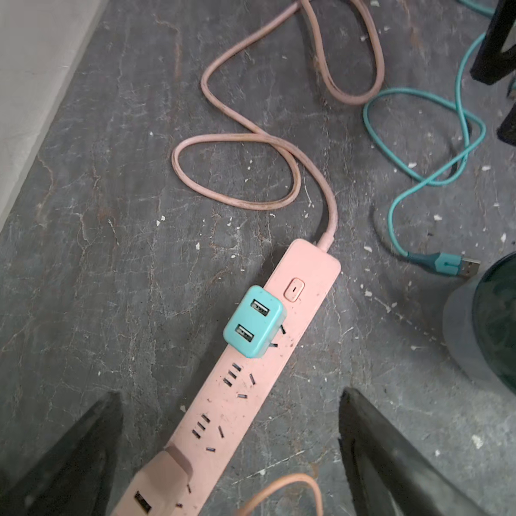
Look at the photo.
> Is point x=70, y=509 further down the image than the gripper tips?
Yes
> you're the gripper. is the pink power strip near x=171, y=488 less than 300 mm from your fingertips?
Yes
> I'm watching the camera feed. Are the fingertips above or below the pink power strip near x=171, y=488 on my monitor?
Above
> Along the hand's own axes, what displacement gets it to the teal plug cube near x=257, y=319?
Right: 18 mm, down: 34 mm and forward: 83 mm
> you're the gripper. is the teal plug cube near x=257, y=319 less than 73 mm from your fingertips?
No
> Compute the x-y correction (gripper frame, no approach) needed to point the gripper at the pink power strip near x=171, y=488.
Left: 36 mm and down: 120 mm
